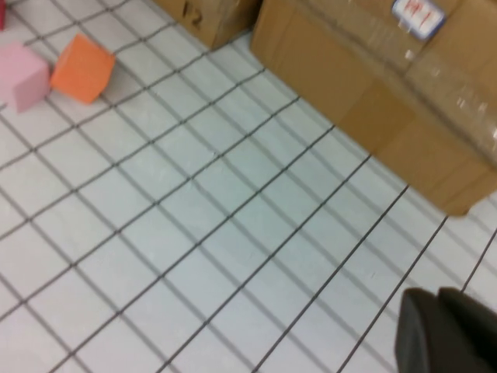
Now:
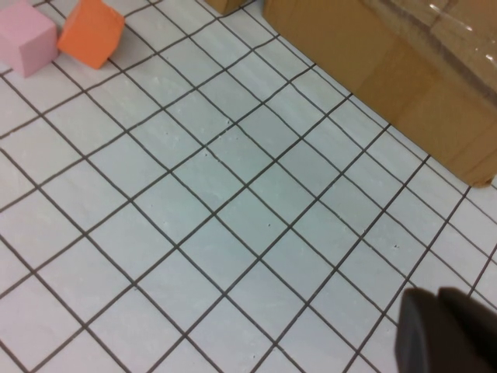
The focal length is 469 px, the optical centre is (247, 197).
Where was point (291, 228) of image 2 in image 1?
[272, 257]
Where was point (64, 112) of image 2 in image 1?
[55, 146]
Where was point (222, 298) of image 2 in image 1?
[204, 327]
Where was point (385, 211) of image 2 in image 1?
[364, 240]
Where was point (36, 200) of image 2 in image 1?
[26, 233]
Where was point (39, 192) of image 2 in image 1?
[29, 225]
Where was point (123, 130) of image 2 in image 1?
[112, 164]
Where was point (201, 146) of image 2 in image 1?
[187, 179]
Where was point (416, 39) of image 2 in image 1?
[391, 78]
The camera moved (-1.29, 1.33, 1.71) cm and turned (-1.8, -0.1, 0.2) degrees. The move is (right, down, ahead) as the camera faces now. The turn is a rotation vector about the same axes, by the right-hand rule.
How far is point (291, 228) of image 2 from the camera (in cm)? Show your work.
In image 1: (272, 257)
Lens distortion: small
Corrected for the turn = (272, 257) rotated by (1.8, 0.1, -0.2) degrees = (273, 242)
Parallax in x = 273 - 291 = -18 px
Pixels from centre = 273 - 247 = 26 px
Depth = (focal length * move right - pixels from centre * move ahead) / parallax = (469 * (-1.29) - 26 * 1.71) / (-18) = (-605.01 - 44.46) / (-18) = -649.47 / (-18) = 36.1 cm
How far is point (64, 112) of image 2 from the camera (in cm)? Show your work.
In image 1: (55, 146)
Lens distortion: small
Corrected for the turn = (55, 146) rotated by (1.8, 0.1, -0.2) degrees = (55, 132)
Parallax in y = 132 - 112 = 20 px
Pixels from centre = 132 - 197 = -65 px
Depth = (focal length * move down - pixels from centre * move ahead) / parallax = (469 * 1.33 - (-65) * 1.71) / 20 = (623.77 - (-111.15)) / 20 = 734.92 / 20 = 36.7 cm
